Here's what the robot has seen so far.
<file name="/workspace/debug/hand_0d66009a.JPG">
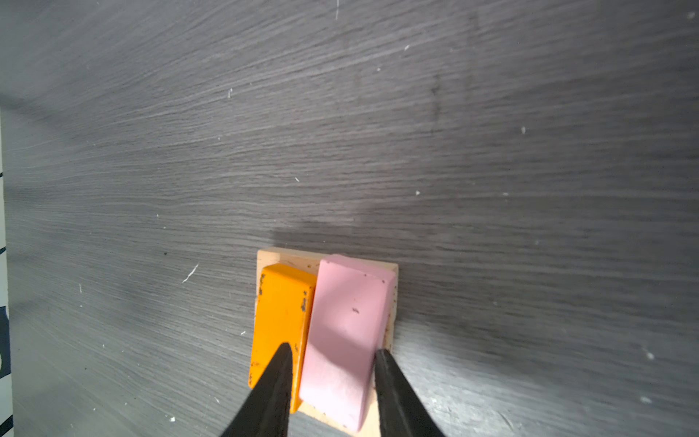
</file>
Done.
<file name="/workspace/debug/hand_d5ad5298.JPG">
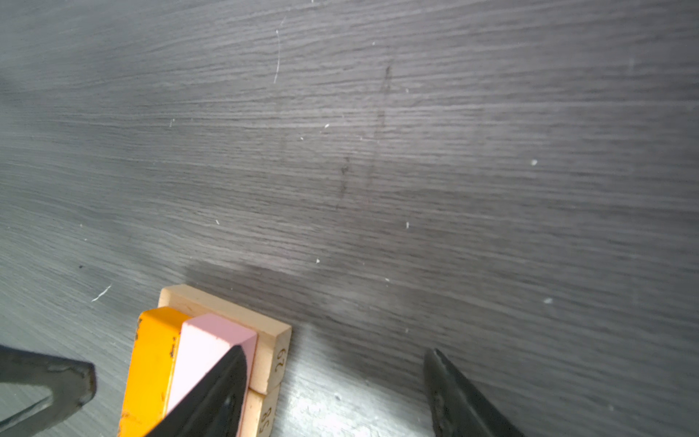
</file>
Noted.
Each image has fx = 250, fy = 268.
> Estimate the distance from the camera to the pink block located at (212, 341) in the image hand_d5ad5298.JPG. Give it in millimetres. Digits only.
99
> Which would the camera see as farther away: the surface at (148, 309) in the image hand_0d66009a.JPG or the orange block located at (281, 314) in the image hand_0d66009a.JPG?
surface at (148, 309) in the image hand_0d66009a.JPG
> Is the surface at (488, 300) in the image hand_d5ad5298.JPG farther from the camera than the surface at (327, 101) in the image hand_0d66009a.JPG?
no
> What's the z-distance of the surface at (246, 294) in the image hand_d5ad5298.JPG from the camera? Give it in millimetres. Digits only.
130
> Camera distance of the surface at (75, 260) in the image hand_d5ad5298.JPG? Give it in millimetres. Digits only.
188
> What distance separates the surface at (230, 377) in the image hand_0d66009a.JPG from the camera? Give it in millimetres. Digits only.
166
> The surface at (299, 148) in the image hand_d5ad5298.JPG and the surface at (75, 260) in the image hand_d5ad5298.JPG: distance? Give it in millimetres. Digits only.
201
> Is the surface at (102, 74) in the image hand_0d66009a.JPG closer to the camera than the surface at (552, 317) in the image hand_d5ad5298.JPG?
no
